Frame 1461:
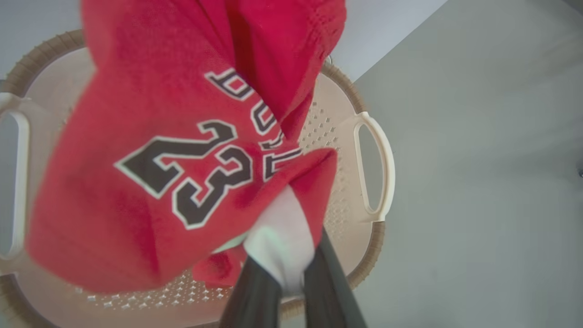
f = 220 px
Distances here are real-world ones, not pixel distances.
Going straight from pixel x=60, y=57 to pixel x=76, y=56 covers 1.0 centimeters.
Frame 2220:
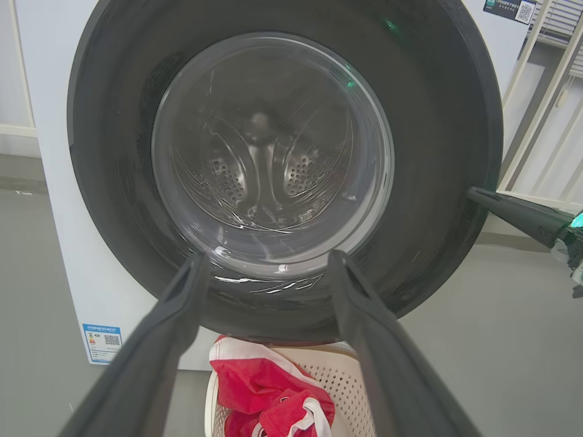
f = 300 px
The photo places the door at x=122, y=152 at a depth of 37.6 centimeters.
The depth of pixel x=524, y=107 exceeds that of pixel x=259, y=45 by 123.9 centimeters.
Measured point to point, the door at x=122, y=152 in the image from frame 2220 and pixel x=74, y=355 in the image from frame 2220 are 51.3 centimeters apart.
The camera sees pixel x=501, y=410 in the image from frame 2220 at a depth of 68.3 centimeters.
